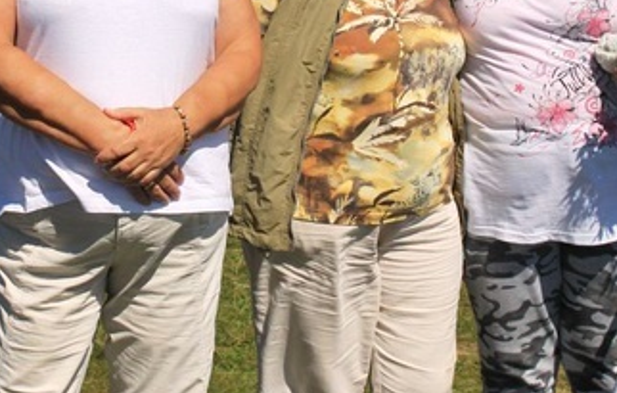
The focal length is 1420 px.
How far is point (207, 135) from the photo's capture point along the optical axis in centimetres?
354

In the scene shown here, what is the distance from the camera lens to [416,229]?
4.10 m

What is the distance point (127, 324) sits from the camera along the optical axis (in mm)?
3671

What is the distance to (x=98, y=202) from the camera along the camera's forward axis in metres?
3.42

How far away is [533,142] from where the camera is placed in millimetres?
3981

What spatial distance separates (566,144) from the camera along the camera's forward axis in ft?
13.0

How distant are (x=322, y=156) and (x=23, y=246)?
89cm

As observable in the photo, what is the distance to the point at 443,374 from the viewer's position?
426 centimetres

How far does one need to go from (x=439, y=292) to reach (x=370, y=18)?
851mm

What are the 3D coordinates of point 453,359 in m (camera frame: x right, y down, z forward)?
(0.43, 0.49, 4.32)

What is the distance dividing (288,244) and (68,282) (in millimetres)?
653

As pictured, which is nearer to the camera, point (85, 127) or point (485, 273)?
point (85, 127)

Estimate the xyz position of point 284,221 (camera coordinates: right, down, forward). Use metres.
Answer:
(-0.07, 0.07, 3.89)

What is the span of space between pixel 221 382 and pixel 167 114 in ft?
8.26

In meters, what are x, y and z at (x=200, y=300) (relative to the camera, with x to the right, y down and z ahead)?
(-0.28, 0.27, 3.70)

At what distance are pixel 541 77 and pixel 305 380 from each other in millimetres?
1099

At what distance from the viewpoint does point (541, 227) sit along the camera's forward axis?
4006 mm

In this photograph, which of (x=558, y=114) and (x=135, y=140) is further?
(x=558, y=114)

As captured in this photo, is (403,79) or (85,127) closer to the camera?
(85,127)

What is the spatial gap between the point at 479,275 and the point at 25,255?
1.37m

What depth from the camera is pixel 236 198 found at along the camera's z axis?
155 inches
